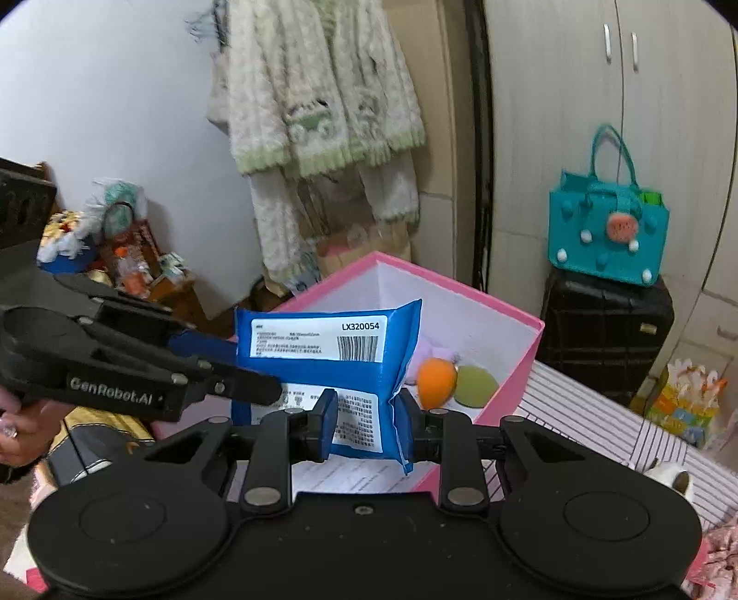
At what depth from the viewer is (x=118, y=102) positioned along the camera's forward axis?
0.79 m

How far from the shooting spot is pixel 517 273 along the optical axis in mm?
993

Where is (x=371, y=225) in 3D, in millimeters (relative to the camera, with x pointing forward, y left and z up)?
(1140, -30, 318)

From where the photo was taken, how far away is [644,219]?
53.4 cm

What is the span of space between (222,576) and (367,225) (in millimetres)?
1180

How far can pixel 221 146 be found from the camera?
1193mm

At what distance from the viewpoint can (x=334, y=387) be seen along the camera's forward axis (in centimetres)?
16.1

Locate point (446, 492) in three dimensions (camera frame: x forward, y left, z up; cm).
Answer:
(5.8, -1.6, -3.3)

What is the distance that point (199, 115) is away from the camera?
3.473 feet

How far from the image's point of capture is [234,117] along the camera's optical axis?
655 millimetres

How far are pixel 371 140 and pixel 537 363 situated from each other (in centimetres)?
78.0

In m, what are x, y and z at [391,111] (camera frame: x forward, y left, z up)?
(0.857, -0.083, 0.599)

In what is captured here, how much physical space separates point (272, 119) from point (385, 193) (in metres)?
0.52

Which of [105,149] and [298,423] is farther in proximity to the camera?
[105,149]

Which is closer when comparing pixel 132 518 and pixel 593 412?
pixel 132 518

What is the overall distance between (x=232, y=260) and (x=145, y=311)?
1.38 metres

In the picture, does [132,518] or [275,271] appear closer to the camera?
[132,518]

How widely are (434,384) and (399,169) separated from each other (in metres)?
0.92

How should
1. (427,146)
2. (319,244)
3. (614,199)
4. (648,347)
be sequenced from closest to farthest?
(614,199), (648,347), (427,146), (319,244)

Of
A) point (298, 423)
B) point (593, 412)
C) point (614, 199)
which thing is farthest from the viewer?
point (614, 199)

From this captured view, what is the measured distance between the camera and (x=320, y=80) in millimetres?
696

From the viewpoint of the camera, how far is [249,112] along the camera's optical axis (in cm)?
65.0

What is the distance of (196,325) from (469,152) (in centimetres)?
108.3
